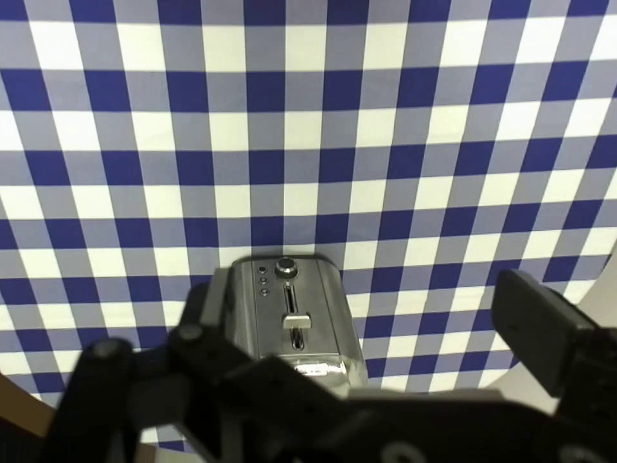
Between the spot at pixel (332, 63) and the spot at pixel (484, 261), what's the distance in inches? approximately 13.4 inches
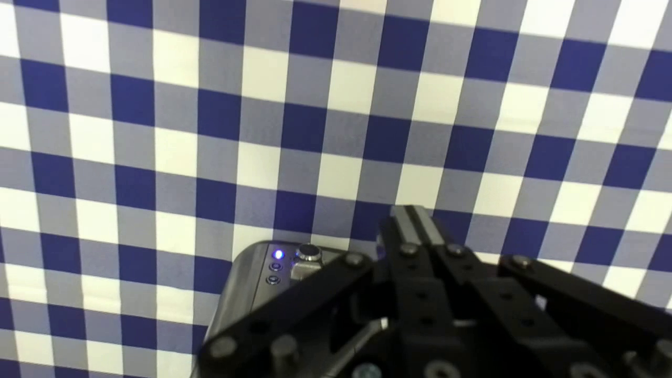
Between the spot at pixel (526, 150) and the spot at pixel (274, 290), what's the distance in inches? approximately 10.7 inches
